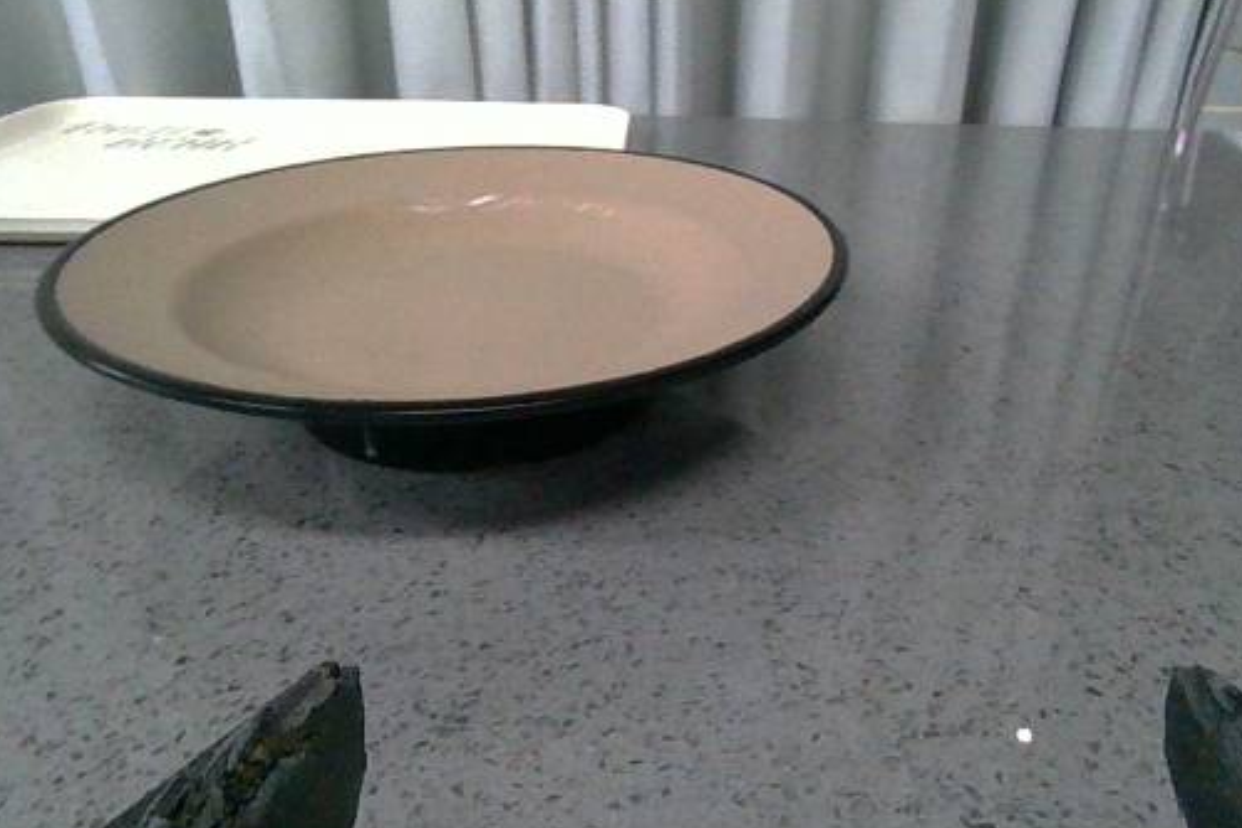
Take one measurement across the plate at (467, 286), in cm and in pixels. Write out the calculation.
True size ≈ 20.9 cm
Edge pixels: (38, 309), (842, 265)
Size in the image = sqrt((842 - 38)^2 + (309 - 265)^2) = 805 px
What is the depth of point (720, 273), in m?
0.32
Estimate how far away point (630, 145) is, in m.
0.63
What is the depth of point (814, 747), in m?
0.18
